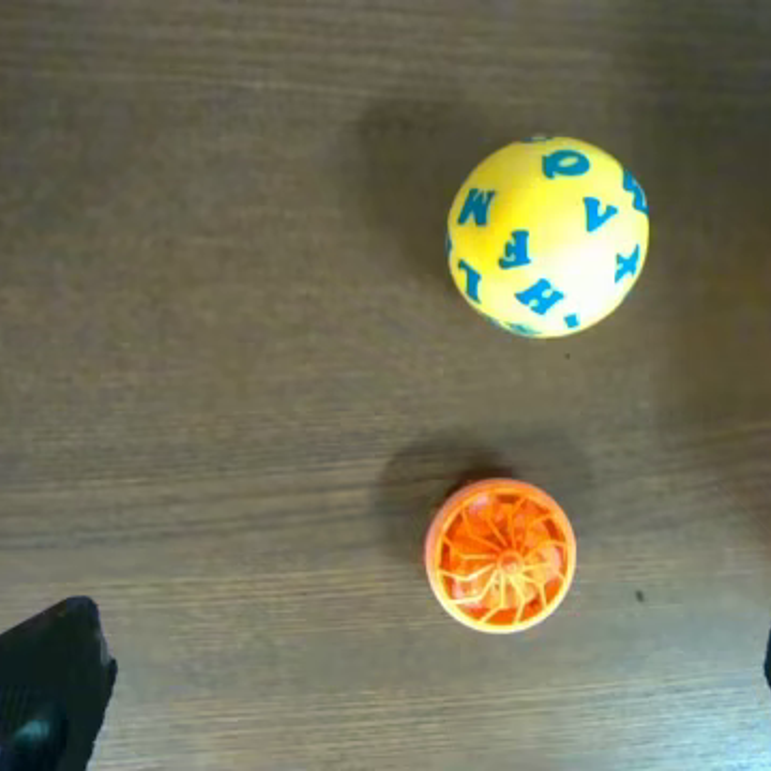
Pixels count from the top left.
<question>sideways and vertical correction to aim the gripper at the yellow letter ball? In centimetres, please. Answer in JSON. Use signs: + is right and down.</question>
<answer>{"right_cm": 3.2, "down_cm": -3.1}</answer>
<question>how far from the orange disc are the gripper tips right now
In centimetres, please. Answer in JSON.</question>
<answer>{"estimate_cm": 14.0}</answer>
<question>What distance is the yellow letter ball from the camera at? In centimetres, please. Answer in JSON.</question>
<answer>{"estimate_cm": 20.5}</answer>
